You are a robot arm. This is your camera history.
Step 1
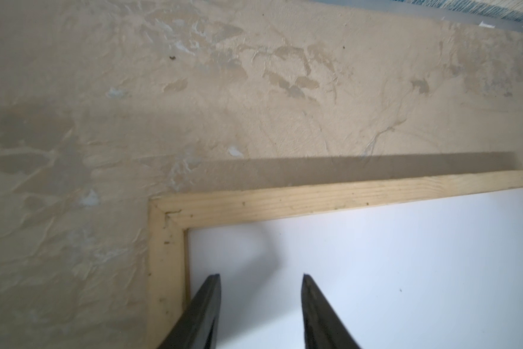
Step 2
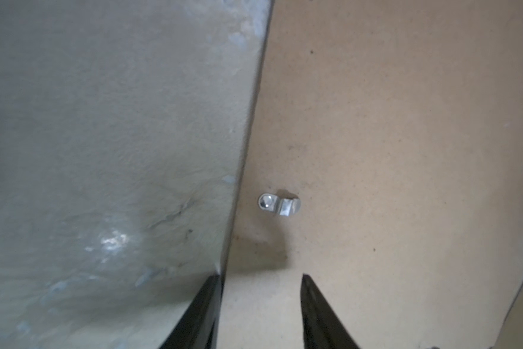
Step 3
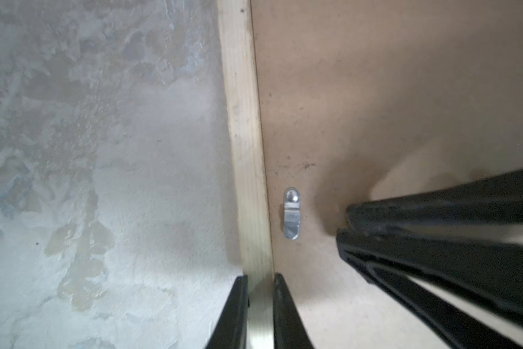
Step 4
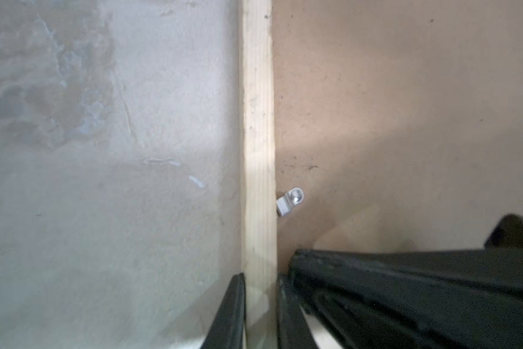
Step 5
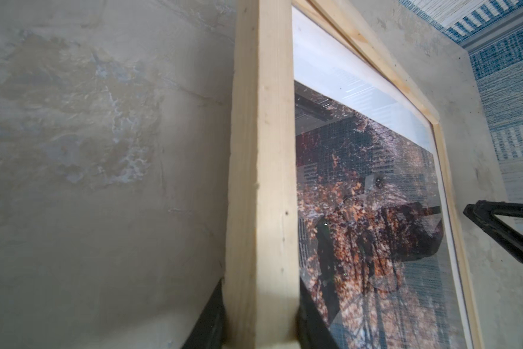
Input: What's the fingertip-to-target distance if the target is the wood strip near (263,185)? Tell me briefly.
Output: 51 millimetres in a straight line.
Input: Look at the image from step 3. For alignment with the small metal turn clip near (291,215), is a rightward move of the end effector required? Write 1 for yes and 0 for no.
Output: 1
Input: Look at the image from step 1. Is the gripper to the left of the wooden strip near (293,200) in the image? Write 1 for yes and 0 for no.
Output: 1
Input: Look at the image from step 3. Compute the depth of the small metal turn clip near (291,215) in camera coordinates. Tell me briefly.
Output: The depth is 104 millimetres.
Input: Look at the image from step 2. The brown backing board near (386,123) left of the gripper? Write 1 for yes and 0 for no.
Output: 0
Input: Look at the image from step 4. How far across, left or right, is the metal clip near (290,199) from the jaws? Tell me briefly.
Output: My estimate is 15 millimetres right.
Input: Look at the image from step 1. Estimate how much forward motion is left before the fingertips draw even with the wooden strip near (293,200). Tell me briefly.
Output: 35 millimetres or so.
